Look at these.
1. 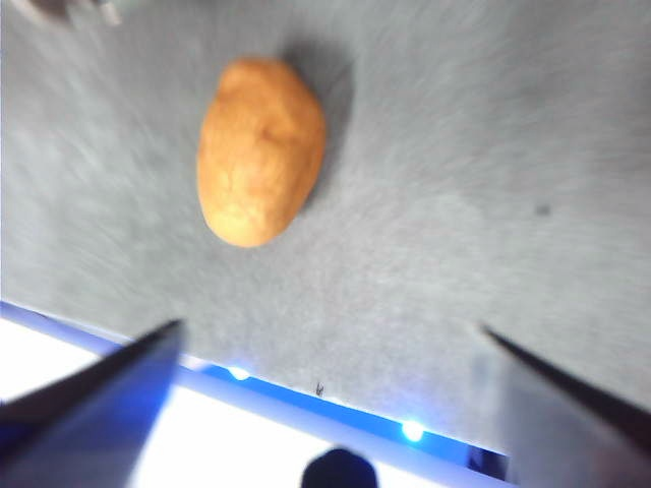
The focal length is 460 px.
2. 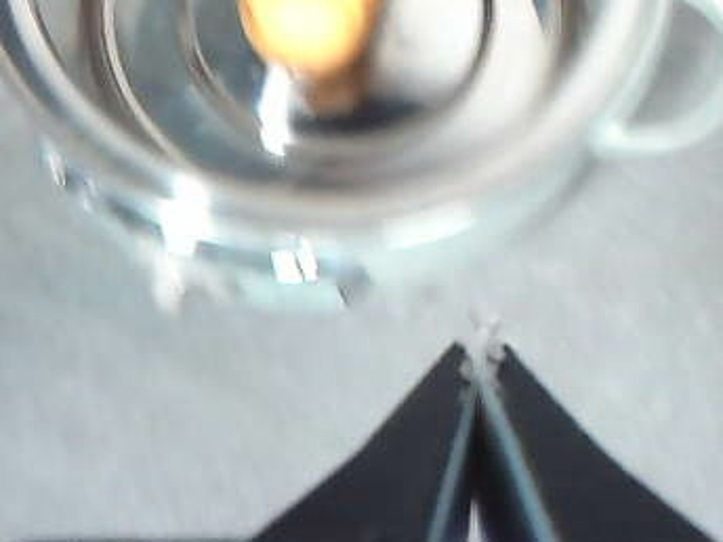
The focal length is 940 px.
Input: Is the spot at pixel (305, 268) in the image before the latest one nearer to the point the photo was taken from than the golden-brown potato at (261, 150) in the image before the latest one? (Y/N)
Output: N
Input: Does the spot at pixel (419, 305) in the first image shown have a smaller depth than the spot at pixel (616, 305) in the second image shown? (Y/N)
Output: Y
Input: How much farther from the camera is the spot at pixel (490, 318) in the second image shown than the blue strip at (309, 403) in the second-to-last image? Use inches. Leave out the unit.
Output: 5.5
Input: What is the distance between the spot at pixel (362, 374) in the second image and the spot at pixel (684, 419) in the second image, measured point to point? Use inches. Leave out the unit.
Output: 5.7
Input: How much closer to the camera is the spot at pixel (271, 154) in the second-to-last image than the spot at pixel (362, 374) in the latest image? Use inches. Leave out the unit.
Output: 8.4
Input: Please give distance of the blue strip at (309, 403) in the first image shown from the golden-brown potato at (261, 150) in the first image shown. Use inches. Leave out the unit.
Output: 6.4
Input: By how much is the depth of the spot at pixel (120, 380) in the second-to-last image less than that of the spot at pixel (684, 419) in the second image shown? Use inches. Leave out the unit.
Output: 12.7
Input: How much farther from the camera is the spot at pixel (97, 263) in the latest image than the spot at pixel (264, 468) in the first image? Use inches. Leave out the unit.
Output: 4.8
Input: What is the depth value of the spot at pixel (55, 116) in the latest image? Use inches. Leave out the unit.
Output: 12.5
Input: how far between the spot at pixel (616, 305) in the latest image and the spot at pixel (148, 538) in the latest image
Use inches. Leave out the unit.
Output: 8.8
